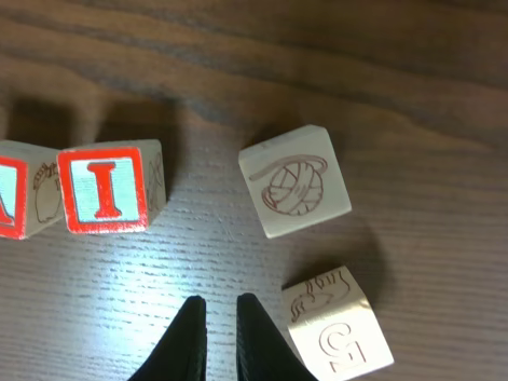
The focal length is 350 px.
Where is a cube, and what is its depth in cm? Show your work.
Location: (290, 168)
Opposite edges: (251, 196), (338, 165)
Size in pixels = √((338 − 251)² + (196 − 165)²) = 92 px
True size ≈ 3.0 cm
Depth = focal length × true size ÷ size in pixels = 350 × 3.0 ÷ 92 = 11.4 cm
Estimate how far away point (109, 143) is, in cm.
14.1
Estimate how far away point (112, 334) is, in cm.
16.7
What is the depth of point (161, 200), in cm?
14.1
